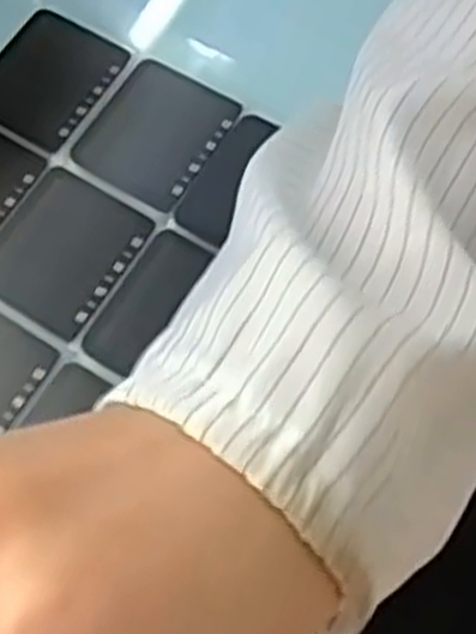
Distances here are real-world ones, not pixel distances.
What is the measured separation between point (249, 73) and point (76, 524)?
1.692 ft

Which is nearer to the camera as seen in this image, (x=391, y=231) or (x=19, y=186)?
(x=391, y=231)

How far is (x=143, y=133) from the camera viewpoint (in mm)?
370

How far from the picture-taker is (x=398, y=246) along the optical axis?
0.212 metres

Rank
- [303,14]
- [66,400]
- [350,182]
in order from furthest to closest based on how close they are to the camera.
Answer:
[303,14] → [66,400] → [350,182]

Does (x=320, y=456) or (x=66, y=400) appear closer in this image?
(x=320, y=456)

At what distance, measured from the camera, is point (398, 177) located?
221 millimetres

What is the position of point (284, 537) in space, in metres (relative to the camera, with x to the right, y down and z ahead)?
(0.009, 0.041, 0.183)

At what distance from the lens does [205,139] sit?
14.40 inches

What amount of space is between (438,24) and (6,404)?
19.5cm

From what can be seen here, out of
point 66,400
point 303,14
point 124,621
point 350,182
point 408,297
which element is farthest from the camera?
point 303,14

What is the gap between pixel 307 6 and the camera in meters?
0.603

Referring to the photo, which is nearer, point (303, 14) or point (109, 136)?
point (109, 136)

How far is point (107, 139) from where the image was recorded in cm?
37.1

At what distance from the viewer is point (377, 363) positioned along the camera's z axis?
0.193 metres

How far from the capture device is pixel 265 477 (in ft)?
0.599

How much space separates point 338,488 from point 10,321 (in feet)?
0.643

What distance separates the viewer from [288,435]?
0.611 feet

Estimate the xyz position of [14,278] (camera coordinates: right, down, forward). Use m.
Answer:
(-0.083, -0.015, 0.354)

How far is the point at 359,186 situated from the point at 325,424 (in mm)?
67

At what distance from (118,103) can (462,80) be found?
0.175m

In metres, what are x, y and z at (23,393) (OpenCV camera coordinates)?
(-0.075, 0.026, 0.340)

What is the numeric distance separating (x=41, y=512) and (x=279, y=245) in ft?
0.255
